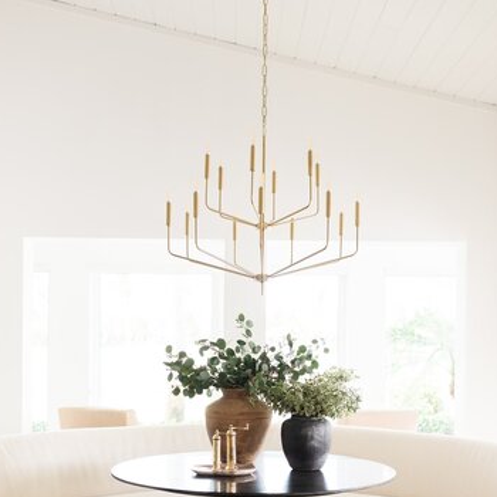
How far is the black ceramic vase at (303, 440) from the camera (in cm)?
322.5
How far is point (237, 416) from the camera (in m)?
3.273
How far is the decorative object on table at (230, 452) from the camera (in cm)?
317.0
